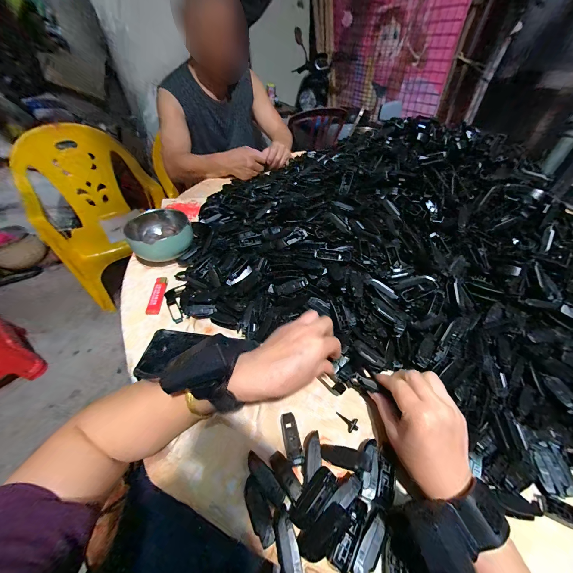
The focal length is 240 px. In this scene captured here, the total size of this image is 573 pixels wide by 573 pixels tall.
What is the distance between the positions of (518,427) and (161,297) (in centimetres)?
53.2

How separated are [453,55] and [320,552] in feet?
8.777

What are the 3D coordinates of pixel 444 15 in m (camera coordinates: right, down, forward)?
(1.103, -1.887, 1.685)

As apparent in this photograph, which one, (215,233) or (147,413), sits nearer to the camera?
(147,413)

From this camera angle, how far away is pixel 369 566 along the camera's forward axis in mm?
213

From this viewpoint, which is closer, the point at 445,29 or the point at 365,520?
the point at 365,520

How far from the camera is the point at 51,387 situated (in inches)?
45.05

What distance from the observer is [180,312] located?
1.341 ft

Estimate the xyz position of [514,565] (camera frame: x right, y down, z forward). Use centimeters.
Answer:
(19.2, 23.5, 20.4)

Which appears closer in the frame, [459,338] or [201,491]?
[201,491]

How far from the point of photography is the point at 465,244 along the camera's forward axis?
14.89 inches

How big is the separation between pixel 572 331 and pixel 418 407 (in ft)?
0.962

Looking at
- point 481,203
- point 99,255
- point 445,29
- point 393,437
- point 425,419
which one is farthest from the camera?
point 445,29

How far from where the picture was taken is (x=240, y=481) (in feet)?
0.855

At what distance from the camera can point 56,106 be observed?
154.6 cm

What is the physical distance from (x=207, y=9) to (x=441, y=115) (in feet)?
6.867

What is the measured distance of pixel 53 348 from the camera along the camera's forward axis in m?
1.178

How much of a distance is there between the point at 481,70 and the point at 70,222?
3141 millimetres

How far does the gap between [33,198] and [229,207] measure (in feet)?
4.032

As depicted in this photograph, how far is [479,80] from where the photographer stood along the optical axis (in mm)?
1884

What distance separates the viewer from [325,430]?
0.296 meters

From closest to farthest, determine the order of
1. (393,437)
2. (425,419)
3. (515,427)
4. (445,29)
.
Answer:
(425,419), (393,437), (515,427), (445,29)

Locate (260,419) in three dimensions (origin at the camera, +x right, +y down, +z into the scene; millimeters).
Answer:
(-33, 167, 303)
